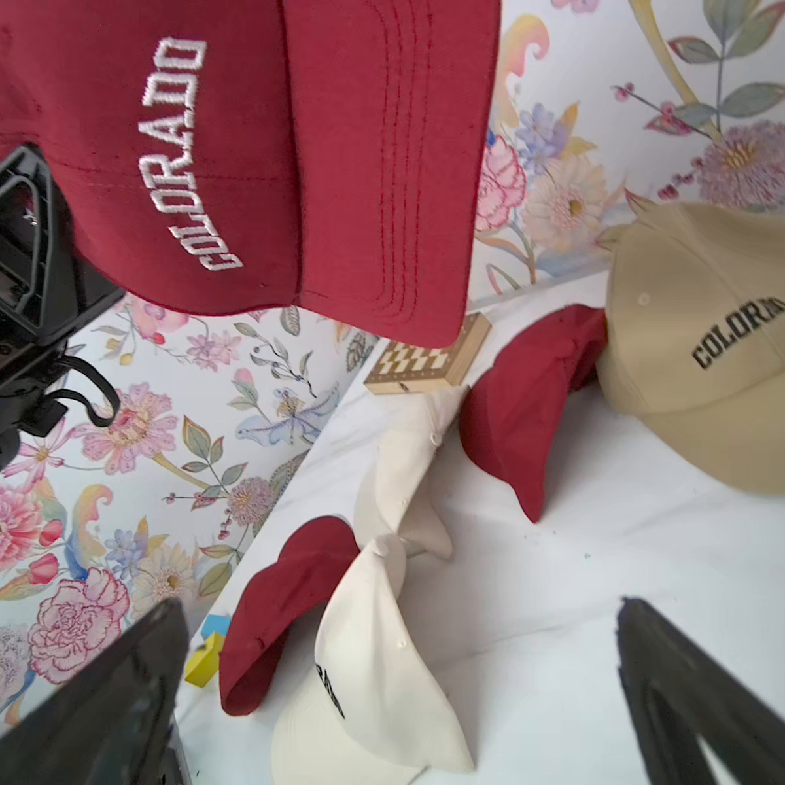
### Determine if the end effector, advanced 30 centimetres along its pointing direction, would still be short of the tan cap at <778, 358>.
no

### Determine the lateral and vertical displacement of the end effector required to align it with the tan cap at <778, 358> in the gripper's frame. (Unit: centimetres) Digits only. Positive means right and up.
(+25.0, -3.3)

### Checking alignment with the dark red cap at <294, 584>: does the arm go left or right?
left

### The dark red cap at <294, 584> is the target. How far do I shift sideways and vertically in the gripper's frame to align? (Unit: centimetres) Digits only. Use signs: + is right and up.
(-11.5, -30.4)

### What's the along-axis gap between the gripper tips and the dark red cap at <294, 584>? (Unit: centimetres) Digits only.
26.2

